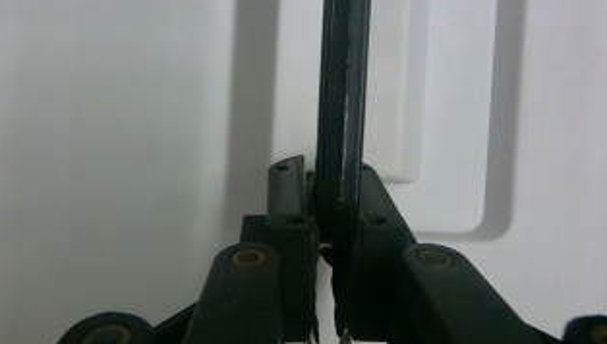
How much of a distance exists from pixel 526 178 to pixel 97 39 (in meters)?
0.15

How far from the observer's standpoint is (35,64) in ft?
0.43

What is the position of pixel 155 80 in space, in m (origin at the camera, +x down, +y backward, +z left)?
(-0.031, -0.138, 0.050)

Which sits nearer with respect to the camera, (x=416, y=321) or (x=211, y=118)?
(x=416, y=321)

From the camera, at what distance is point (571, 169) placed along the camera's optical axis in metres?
0.15

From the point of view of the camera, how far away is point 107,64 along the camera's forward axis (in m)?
0.14

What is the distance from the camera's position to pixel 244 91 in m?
0.14

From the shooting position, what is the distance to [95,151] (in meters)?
0.14

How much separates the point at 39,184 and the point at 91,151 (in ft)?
0.07

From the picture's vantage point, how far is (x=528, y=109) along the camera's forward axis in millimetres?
150

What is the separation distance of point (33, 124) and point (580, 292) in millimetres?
201

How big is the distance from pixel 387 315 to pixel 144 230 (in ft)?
0.31

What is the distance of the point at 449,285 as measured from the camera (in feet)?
0.23

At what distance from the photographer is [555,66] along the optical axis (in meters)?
0.15

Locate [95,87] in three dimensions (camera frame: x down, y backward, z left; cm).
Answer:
(-2.8, -13.5, 6.9)

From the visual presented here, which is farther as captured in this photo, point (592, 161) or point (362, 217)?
point (592, 161)

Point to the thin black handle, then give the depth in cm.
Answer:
(346,93), 8.4 cm
